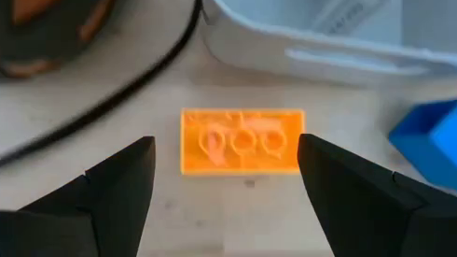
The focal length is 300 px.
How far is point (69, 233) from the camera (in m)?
0.05
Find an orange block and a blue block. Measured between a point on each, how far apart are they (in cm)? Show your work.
Orange block: at (242, 142), depth ~ 15.8 cm
Blue block: at (447, 143), depth ~ 14.9 cm
Offset in the image plane ~ 10.2 cm
Depth offset = 15.8 - 14.9 = 0.9 cm
Straight-line distance = sqrt(offset in the image plane**2 + depth offset**2) = sqrt(10.2**2 + 0.9**2) = 10.2 cm
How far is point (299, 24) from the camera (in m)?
0.19
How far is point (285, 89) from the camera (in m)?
0.18
